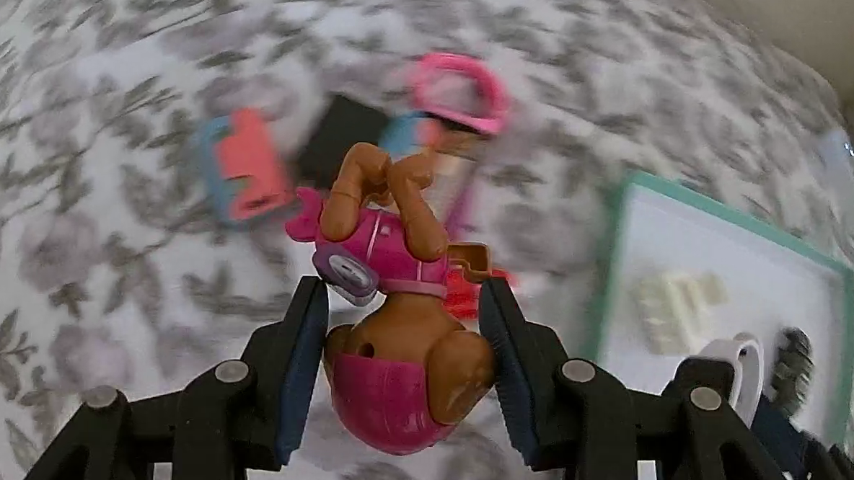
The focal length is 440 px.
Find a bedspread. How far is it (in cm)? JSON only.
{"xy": [26, 244], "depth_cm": 22.2}
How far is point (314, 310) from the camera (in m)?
0.103
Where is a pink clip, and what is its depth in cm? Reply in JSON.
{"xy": [495, 101], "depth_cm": 28.0}
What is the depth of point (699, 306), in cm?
22.3
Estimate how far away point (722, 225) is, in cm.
26.4
